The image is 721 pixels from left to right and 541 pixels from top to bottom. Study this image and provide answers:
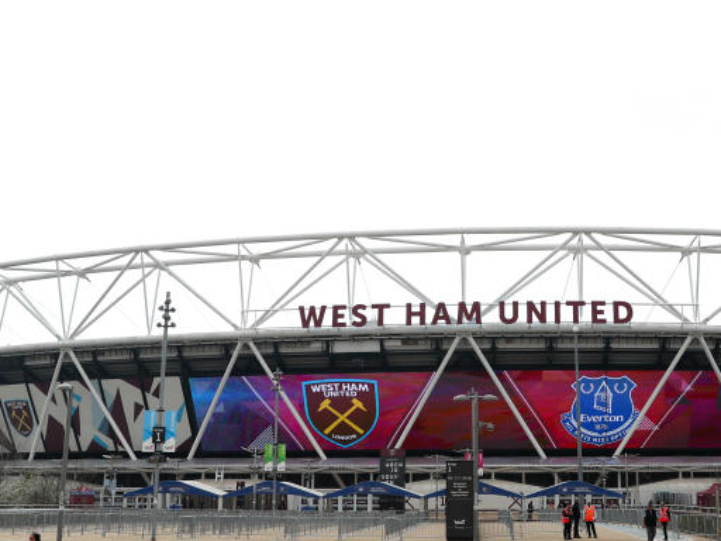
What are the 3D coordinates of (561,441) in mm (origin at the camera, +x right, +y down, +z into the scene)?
(14059, 12026, 70381)

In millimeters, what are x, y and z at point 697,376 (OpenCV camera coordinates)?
(23242, 7371, 68394)

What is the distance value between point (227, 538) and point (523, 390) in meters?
30.1

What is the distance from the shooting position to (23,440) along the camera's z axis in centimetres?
8219

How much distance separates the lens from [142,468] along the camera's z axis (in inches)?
2952

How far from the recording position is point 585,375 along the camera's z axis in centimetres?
6917

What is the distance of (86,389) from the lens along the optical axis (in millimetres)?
78606

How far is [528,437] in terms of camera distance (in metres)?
70.0

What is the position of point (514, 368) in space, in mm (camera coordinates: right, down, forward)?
(10674, 6800, 69781)

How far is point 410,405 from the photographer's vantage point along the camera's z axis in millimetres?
71250

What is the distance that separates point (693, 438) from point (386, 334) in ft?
75.2

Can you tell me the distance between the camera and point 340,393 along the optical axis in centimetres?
7218

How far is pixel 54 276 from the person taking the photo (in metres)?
78.7

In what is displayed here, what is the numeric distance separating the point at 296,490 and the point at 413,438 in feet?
54.8

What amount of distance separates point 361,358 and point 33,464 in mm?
25838

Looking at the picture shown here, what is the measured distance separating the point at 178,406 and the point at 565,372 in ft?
93.2

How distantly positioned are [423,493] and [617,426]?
1754cm

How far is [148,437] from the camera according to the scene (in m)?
75.6
